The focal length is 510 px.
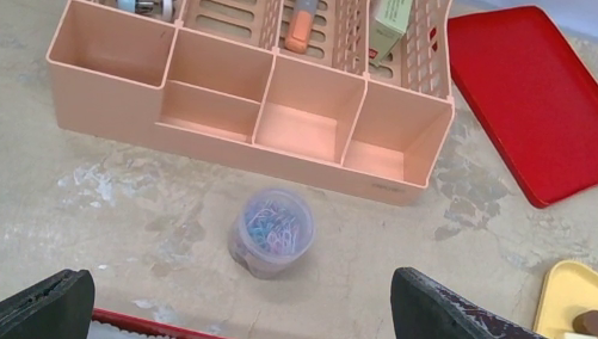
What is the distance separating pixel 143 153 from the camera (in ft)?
1.436

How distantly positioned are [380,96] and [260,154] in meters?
0.115

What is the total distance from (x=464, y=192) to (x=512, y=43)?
0.813 feet

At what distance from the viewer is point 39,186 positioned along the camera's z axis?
396 millimetres

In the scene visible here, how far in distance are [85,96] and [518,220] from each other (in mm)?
431

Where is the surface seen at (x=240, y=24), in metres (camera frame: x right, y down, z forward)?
(-0.061, -0.150, 0.538)

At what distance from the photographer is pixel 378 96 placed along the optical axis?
17.84 inches

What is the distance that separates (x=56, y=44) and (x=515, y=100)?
0.498 meters

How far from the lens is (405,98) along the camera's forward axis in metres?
0.454

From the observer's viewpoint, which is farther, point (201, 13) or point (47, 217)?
point (201, 13)

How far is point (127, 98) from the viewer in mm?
384

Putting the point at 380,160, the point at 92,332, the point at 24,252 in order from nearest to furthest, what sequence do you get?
1. the point at 92,332
2. the point at 24,252
3. the point at 380,160

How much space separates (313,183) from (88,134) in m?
0.201

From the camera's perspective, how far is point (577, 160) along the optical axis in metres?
0.605

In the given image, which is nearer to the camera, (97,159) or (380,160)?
(97,159)

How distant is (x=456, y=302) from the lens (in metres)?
0.113

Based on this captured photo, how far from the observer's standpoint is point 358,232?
18.50 inches

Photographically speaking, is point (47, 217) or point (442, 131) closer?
point (47, 217)

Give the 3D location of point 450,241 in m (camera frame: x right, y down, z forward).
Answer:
(0.145, 0.070, 0.498)

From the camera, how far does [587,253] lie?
546 millimetres

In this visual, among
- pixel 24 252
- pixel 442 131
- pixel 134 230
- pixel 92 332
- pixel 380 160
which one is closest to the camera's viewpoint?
pixel 92 332

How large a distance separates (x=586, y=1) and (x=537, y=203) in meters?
0.329

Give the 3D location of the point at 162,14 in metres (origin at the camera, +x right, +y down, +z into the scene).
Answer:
(-0.131, -0.148, 0.491)
